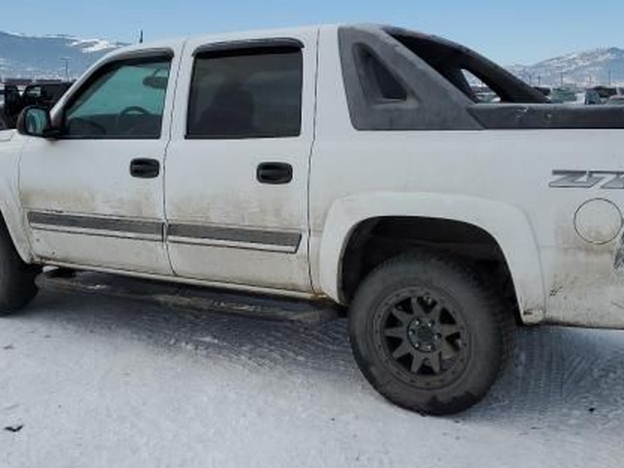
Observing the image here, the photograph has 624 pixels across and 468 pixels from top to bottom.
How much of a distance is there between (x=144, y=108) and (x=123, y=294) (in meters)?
1.11

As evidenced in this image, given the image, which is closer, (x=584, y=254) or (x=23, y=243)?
(x=584, y=254)

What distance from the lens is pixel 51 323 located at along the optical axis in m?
4.84

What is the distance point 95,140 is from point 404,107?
76.2 inches

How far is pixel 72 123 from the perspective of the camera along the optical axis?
444cm

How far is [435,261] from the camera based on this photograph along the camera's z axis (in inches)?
132

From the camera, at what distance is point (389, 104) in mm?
3454

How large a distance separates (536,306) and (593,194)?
1.82 feet

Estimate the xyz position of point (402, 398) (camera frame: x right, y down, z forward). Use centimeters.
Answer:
(44, 80, 346)

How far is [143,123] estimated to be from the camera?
13.7ft

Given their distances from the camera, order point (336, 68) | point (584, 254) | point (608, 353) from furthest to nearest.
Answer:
point (608, 353) → point (336, 68) → point (584, 254)

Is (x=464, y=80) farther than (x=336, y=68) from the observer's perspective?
Yes

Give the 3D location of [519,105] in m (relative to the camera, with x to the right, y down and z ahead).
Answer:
(0.90, -0.56, 3.12)

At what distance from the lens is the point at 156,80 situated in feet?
13.8

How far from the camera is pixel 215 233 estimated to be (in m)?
3.83

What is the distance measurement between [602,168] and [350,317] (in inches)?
54.0

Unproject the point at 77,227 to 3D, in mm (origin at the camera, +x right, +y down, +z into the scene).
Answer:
(-1413, -40, 4343)

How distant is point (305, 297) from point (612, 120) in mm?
1713

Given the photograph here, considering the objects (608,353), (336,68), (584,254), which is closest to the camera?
(584,254)

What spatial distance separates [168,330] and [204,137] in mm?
1422

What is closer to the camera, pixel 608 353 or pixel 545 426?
pixel 545 426

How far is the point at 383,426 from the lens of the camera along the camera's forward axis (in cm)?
335

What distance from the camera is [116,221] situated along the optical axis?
4.18m
